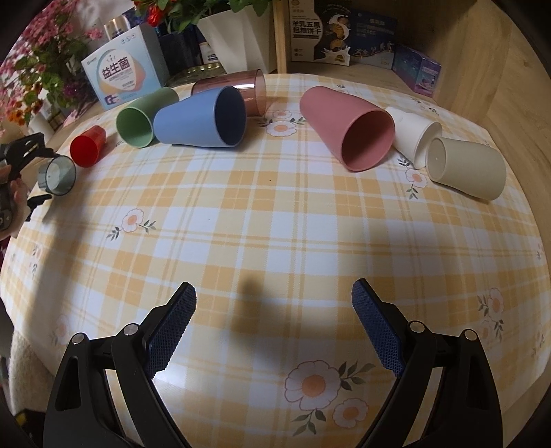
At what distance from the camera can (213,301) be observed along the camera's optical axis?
0.15 metres

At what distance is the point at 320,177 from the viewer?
0.20 meters

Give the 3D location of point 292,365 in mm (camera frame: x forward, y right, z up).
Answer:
(124, 14, -94)

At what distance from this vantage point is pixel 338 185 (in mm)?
198

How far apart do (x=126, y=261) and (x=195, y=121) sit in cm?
15.5

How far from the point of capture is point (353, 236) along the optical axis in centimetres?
17.0

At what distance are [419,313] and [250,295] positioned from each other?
0.451 ft

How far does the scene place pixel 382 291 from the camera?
14.5 cm

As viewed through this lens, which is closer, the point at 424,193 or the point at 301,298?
the point at 301,298

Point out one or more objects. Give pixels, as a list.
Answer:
- white vase [238, 27]

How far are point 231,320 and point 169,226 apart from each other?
10.7 centimetres

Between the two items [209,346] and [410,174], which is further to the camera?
[410,174]

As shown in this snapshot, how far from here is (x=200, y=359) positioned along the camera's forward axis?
12.8cm

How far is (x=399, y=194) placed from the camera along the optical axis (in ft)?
0.62

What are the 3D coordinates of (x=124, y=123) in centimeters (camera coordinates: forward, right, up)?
(23.4, -22.1, 15.7)

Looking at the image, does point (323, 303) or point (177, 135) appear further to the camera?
point (177, 135)

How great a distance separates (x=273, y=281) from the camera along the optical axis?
0.513 feet

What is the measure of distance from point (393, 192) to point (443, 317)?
0.433 feet
